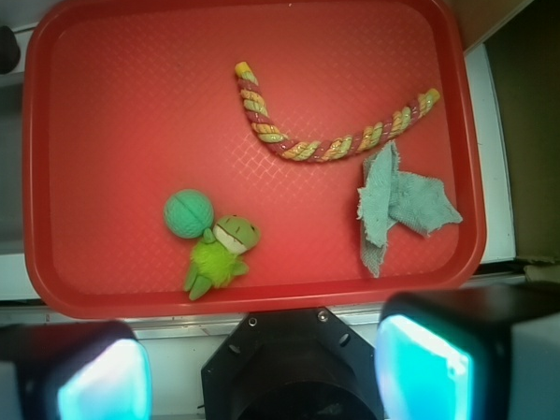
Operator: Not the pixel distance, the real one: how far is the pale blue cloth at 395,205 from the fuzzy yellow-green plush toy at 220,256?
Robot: 152 mm
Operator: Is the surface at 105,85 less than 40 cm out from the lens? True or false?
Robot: true
